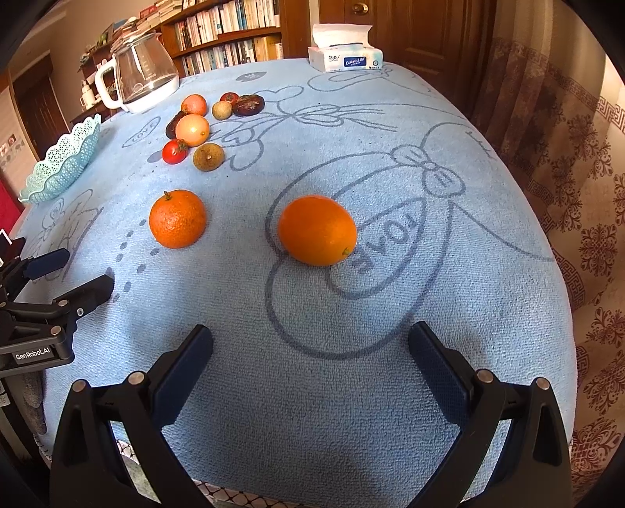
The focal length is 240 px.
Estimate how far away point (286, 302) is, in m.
0.120
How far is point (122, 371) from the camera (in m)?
0.094
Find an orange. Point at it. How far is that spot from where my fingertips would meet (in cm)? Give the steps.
Where the fingertips would meet: at (313, 323), depth ≈ 12.9 cm
Orange: at (317, 231), depth ≈ 11.2 cm
Ahead = object depth - fingertip depth = 11.2 - 12.9 = -1.7 cm
Right of the fingertips ≈ 0.2 cm
Down from the fingertips ≈ -4.8 cm
Total distance = √(ahead² + right² + down²) = √((-1.7)² + 0.2² + (-4.8)²) = 5.1 cm
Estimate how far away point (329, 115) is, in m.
0.237
